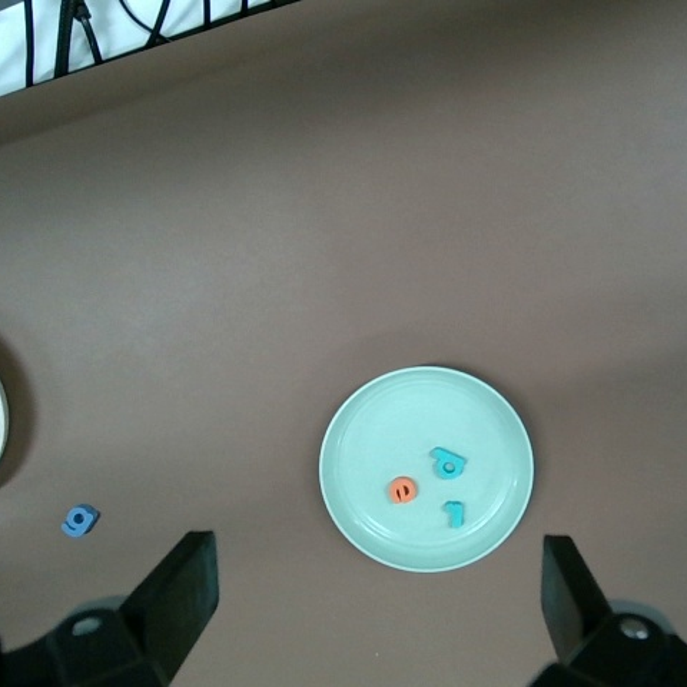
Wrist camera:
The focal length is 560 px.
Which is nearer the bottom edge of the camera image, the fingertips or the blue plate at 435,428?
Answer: The fingertips
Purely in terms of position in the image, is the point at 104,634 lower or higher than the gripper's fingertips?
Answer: Lower
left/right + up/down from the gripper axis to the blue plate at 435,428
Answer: Right 28 mm / down 61 mm
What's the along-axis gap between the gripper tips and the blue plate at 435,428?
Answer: 360 mm
